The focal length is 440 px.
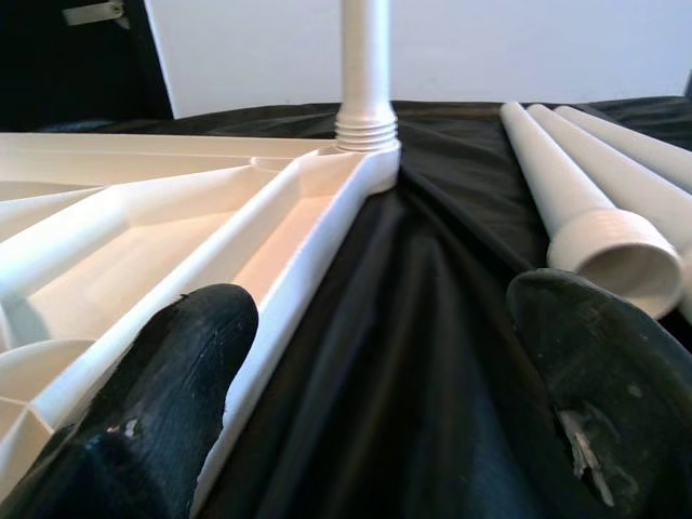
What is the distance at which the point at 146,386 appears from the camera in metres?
0.06

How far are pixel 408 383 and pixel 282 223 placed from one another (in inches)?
5.69

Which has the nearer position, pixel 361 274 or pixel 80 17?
pixel 361 274

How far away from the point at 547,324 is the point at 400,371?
0.10 m

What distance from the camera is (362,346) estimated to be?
194 millimetres

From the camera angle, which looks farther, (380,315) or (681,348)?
(380,315)

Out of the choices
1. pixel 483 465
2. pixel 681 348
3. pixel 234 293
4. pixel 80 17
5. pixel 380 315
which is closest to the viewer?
pixel 681 348

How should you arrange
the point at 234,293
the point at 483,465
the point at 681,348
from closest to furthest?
1. the point at 681,348
2. the point at 234,293
3. the point at 483,465

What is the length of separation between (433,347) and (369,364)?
3.0 cm

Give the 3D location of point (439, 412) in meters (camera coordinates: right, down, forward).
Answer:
(0.035, 0.058, 0.158)

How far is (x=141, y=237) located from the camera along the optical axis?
0.27 m

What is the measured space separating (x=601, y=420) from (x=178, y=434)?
6.7cm

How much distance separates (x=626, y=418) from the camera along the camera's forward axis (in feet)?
0.21

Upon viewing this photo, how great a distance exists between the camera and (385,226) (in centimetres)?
30.5

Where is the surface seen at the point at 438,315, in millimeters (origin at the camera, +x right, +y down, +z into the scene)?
(46, 30, 213)

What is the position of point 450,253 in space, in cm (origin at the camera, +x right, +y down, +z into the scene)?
(6.6, 0.0, 26.9)

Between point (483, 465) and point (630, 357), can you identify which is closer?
point (630, 357)

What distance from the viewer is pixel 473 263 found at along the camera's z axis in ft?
0.84

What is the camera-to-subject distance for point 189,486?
68 millimetres

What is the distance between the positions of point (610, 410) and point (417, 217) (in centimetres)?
26.0

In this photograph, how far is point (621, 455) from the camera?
6.6 centimetres

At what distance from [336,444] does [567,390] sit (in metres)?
0.09

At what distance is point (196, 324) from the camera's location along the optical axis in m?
0.07
